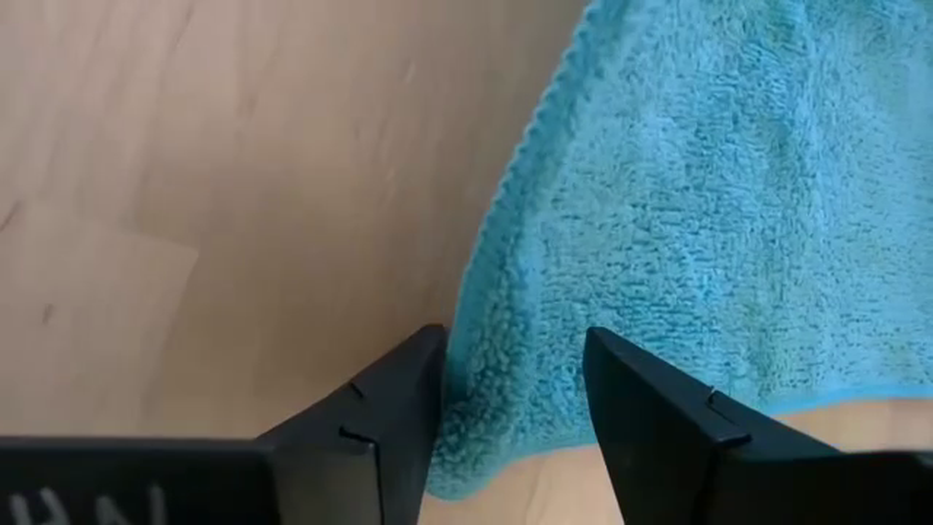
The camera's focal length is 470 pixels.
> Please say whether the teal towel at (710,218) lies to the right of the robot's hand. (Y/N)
Y
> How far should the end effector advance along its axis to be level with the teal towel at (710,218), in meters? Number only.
0.047
